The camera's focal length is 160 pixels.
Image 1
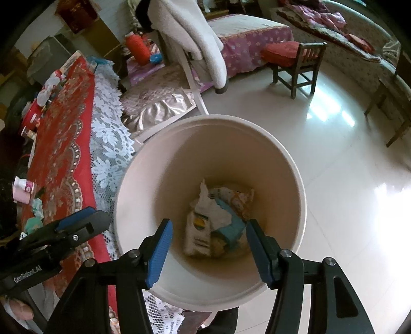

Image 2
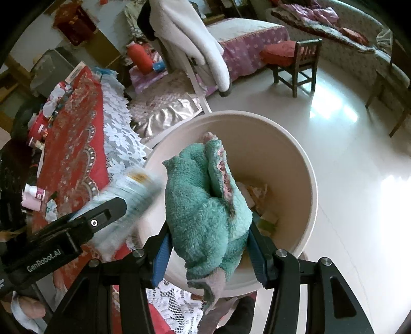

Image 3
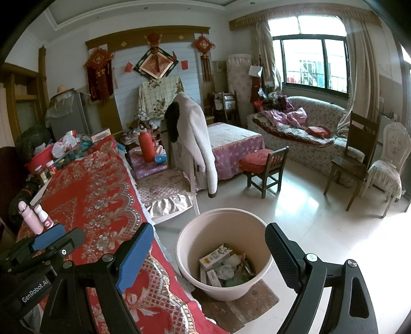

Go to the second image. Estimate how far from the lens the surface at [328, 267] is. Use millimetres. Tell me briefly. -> Close to 53 millimeters.
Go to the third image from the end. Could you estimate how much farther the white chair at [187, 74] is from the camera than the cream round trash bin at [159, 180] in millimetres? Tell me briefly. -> Roughly 260 millimeters farther from the camera.
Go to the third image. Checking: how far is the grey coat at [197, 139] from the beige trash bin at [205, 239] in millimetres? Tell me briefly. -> Close to 476 millimeters.
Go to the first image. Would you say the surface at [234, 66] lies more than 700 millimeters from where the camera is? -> Yes
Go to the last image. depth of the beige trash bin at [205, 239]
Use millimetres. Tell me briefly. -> 533 millimeters or so.
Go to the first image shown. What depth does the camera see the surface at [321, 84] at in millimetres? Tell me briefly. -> The camera is 959 millimeters from the surface at [321, 84].
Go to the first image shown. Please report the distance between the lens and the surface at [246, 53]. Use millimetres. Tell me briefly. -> I'd estimate 966 millimeters.
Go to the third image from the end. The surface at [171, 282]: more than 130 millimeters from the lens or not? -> Yes
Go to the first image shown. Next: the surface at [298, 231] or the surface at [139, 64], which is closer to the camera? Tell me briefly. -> The surface at [298, 231] is closer.
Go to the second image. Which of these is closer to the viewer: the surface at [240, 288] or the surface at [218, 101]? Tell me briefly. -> Should be the surface at [240, 288].
